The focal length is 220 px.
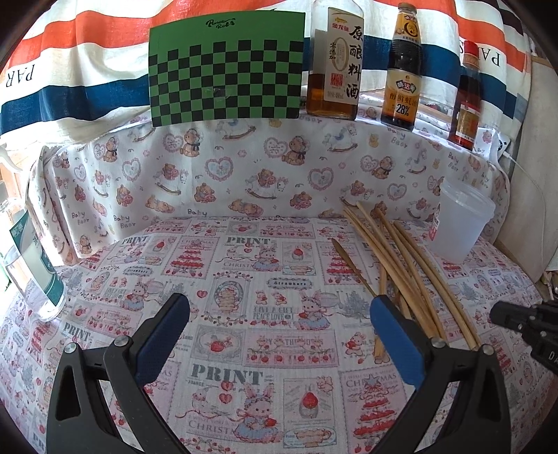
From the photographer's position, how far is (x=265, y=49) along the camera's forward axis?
160mm

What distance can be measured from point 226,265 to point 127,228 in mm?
203

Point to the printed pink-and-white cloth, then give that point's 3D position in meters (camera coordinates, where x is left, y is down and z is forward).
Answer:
(244, 377), at (0.024, 0.106, 0.131)

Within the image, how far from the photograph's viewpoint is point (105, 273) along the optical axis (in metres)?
0.206

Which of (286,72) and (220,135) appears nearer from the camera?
(286,72)

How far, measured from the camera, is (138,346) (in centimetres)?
6.1

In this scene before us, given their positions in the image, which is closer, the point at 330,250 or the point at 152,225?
the point at 330,250

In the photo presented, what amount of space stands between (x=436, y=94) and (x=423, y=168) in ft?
0.447

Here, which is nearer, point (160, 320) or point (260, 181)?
point (160, 320)

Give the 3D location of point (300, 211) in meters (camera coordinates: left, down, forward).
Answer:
(-0.033, -0.032, 0.308)

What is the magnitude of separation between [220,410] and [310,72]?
0.362 m

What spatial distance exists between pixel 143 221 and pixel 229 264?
0.184m

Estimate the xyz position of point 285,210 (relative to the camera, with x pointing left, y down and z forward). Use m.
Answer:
(-0.011, -0.034, 0.305)

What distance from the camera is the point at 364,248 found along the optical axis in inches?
10.38

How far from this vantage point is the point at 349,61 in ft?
0.648

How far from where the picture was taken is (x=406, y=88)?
22.7cm

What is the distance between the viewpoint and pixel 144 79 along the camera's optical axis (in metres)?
0.212

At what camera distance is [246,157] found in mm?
253
